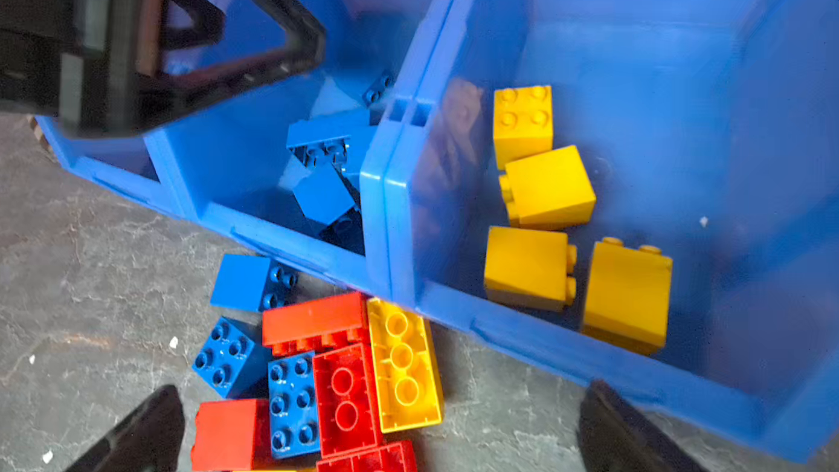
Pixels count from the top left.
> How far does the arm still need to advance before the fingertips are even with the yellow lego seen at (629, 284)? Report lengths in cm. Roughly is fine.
~9 cm
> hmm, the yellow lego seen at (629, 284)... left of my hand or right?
Right
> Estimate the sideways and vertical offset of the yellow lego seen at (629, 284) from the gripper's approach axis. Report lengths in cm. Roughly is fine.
Right by 12 cm; down by 4 cm
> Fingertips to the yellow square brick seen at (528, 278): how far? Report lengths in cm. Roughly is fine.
~13 cm
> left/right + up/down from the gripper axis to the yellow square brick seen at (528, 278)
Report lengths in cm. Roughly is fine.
Right by 8 cm; down by 4 cm
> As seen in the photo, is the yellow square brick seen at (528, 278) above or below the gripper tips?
Above
